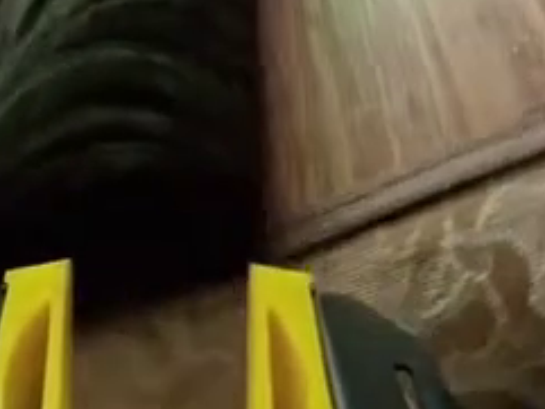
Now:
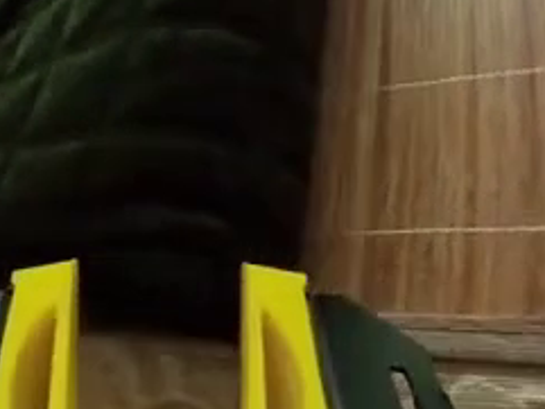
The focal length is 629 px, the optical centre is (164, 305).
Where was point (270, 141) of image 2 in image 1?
[224, 53]
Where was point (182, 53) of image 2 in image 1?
out of view
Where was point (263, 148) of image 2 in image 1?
[219, 59]
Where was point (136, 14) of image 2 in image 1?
out of view
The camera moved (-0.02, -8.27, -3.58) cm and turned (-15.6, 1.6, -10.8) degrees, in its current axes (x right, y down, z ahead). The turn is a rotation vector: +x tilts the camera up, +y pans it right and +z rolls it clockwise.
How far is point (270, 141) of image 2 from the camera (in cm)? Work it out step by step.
In image 1: (224, 53)
Lens distortion: too large to triangulate
Estimated depth ≈ 22.5 cm
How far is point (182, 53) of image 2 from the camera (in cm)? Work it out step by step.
In image 1: out of view, so can't triangulate
Estimated depth ≈ 22.1 cm
